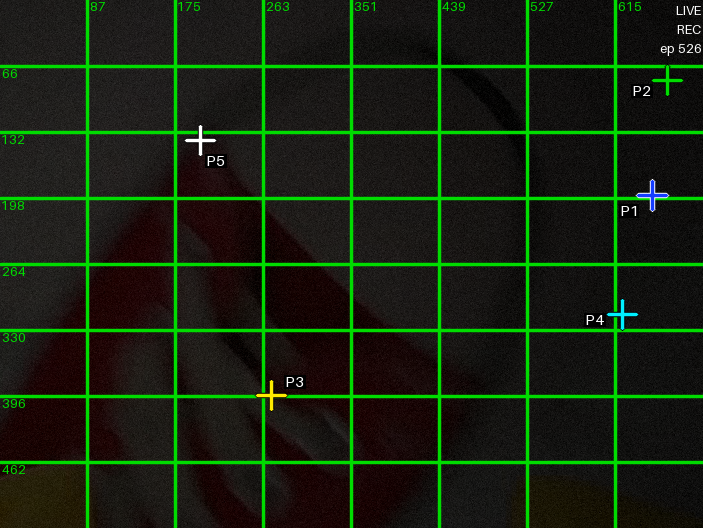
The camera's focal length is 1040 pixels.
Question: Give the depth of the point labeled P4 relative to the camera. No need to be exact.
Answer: about 21 centimetres

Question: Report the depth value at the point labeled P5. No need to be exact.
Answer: about 20 centimetres

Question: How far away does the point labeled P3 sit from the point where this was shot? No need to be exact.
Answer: about 19 centimetres

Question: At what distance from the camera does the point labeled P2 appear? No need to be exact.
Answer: about 20 centimetres

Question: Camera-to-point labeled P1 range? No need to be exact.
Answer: about 21 centimetres

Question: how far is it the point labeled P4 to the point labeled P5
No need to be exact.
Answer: about 9 centimetres

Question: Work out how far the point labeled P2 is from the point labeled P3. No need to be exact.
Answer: about 10 centimetres

